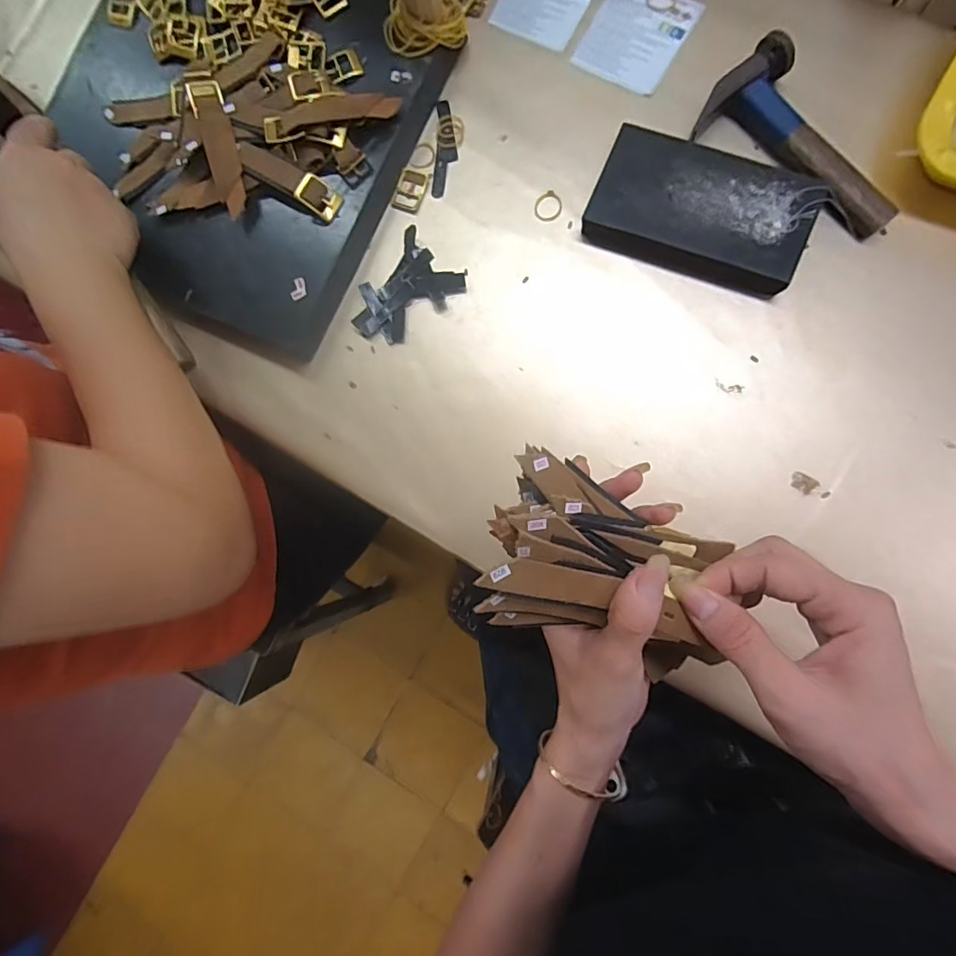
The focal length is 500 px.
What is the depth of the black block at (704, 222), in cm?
36.9
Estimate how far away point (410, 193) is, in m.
0.405
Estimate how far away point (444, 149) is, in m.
0.405
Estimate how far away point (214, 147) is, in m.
0.382
